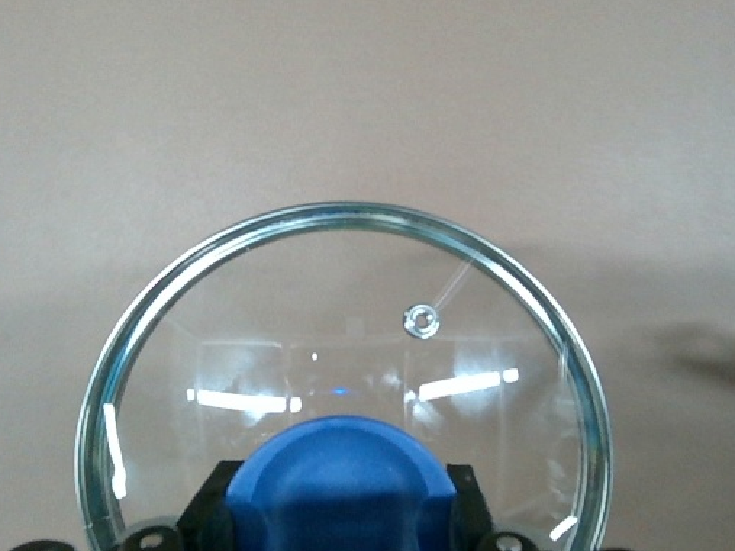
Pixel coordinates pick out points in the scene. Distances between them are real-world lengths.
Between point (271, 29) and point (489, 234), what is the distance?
0.599 ft

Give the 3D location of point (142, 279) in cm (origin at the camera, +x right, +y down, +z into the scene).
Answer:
(-14.2, 0.3, 35.8)

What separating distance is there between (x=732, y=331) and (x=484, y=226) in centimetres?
16.9

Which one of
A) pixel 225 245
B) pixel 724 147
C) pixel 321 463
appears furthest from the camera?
pixel 724 147

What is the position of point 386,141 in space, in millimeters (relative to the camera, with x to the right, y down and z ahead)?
(12, -82, 348)

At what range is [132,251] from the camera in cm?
35.7

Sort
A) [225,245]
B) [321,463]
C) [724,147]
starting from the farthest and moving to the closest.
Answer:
1. [724,147]
2. [225,245]
3. [321,463]

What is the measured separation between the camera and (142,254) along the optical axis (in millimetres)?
357

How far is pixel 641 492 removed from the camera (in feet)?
1.14

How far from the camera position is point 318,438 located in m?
0.13

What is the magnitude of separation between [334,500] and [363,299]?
224 mm

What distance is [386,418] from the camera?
341 millimetres

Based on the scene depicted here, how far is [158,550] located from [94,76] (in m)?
0.33

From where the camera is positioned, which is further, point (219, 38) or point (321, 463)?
point (219, 38)

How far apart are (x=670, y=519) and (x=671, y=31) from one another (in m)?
0.30

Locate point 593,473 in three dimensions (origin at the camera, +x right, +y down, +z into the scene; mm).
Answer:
(74, 64, 178)

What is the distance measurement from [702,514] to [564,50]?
0.30m

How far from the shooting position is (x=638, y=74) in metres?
0.34

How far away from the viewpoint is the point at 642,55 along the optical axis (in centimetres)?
34.0

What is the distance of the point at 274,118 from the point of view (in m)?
0.35

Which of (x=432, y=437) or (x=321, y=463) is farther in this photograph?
(x=432, y=437)

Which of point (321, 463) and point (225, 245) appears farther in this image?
point (225, 245)

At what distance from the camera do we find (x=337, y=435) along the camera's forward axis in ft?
0.44
